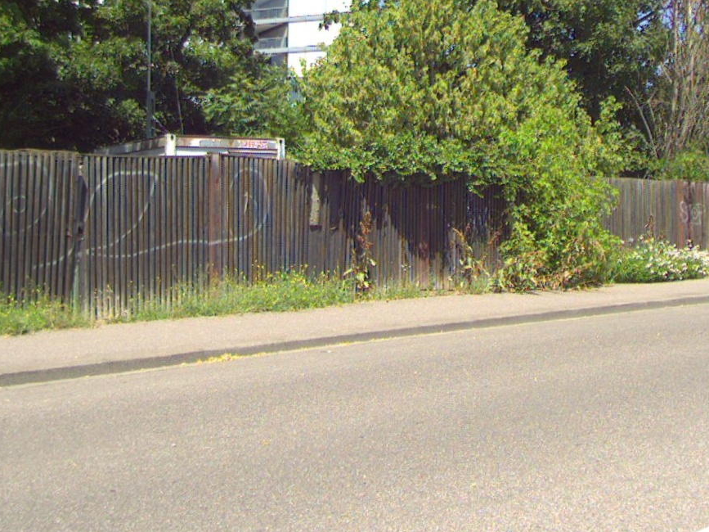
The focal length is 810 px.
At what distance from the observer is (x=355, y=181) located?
1248 centimetres

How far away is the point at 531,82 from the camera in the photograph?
18.2 metres

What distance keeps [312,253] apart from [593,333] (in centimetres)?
440

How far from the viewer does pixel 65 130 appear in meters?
29.9

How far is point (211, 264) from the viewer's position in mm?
10988

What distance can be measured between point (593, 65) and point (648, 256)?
814cm

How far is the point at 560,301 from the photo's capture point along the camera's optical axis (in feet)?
39.2

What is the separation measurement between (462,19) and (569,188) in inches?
180

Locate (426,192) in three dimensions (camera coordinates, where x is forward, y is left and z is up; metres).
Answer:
(13.62, -1.21, 1.20)

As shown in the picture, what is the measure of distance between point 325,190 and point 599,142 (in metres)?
8.34

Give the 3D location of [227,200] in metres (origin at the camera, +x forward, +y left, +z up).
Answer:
(11.10, 1.77, 0.88)

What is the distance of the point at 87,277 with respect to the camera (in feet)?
32.4

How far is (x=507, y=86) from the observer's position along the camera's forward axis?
16.4m

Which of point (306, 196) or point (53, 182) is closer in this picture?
point (53, 182)

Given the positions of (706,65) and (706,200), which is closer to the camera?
(706,200)

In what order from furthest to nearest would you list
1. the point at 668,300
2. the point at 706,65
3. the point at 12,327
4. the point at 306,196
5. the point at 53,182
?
1. the point at 706,65
2. the point at 668,300
3. the point at 306,196
4. the point at 53,182
5. the point at 12,327

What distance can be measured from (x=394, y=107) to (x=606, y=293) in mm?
5999

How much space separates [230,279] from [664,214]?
452 inches

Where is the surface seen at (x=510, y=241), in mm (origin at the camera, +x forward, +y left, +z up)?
(14477, -2761, 440)

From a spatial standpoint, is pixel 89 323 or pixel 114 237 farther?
pixel 114 237

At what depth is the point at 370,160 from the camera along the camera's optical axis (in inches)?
489

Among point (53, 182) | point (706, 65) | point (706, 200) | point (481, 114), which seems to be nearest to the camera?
point (53, 182)

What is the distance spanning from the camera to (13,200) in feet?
30.2
